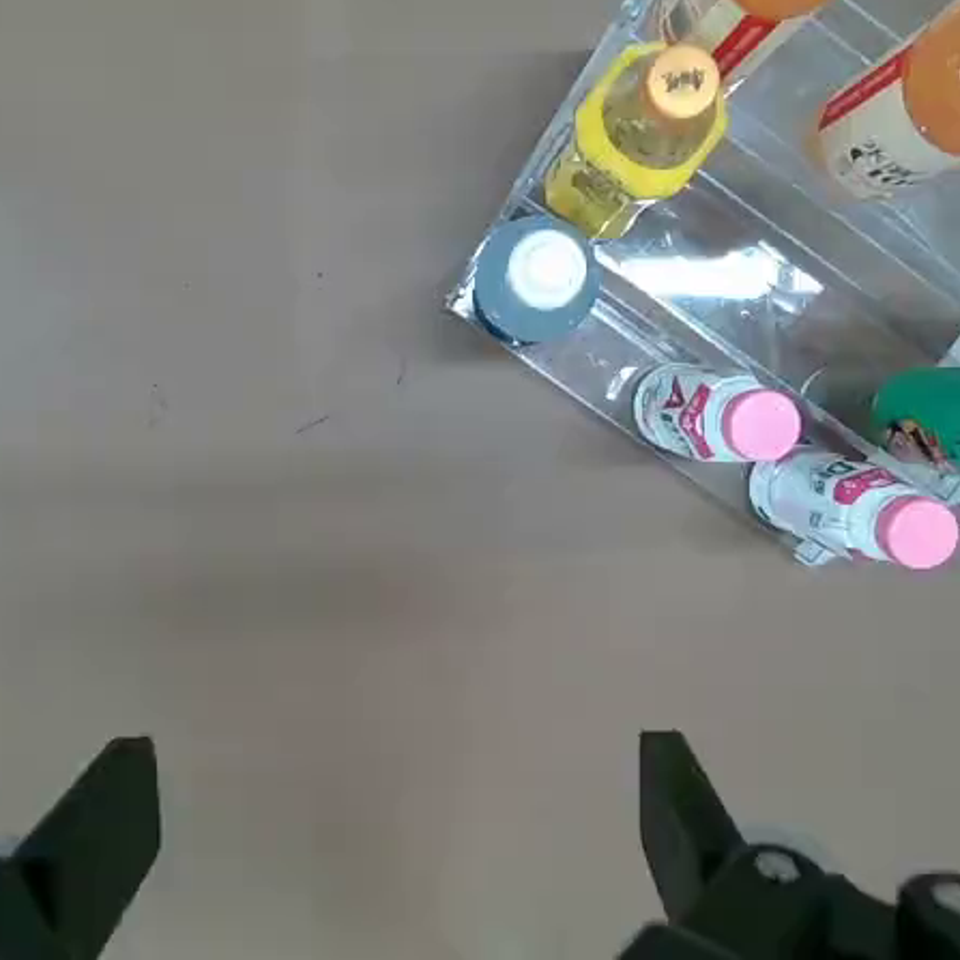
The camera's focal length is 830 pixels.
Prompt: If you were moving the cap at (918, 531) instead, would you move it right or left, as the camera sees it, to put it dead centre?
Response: left

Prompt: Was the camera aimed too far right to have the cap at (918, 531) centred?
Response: no

